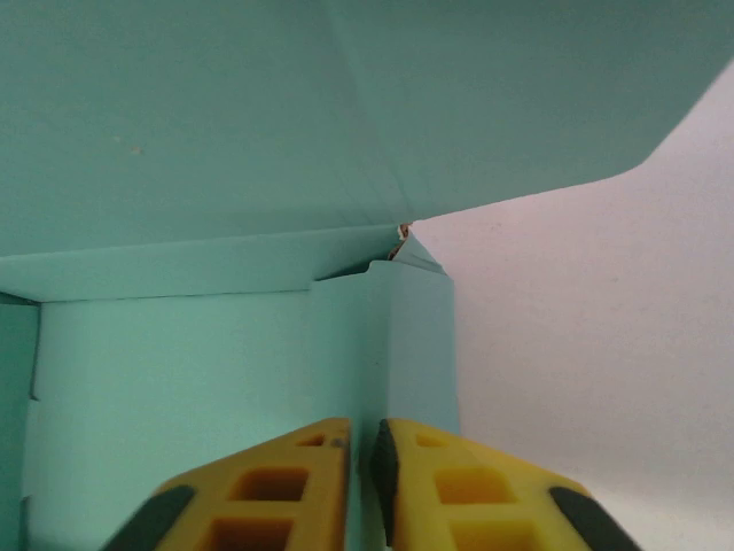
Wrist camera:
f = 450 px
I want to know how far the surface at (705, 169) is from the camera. It's about 12.0 centimetres away.
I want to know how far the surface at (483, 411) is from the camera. It's about 12.5 centimetres away.
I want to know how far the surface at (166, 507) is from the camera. It's about 6.0 centimetres away.
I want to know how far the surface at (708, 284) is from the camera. It's about 11.6 centimetres away.
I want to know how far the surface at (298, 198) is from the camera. It's about 7.5 centimetres away.
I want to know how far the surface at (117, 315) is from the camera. It's about 15.0 centimetres away.
